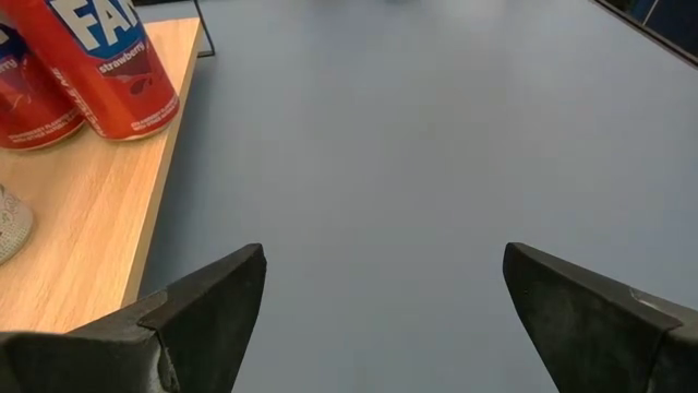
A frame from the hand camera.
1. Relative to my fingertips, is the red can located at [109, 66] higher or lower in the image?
higher
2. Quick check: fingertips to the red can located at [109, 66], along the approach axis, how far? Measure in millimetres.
roughly 149 millimetres
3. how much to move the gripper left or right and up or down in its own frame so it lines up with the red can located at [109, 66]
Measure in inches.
6.7 inches left, 2.4 inches up
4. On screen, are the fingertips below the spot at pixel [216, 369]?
no
